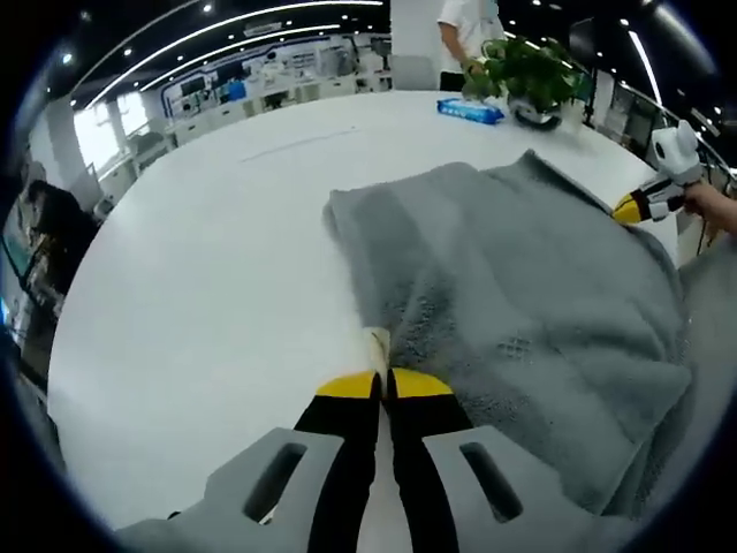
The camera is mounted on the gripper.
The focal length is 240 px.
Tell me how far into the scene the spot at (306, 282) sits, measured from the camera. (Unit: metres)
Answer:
0.171 m.
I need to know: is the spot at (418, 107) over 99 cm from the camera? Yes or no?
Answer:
No.
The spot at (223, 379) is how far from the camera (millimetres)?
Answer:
120 mm.
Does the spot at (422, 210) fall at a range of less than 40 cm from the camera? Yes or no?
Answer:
Yes.
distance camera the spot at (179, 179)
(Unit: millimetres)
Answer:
376 mm.
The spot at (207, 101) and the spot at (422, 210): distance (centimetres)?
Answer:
557.3 cm.
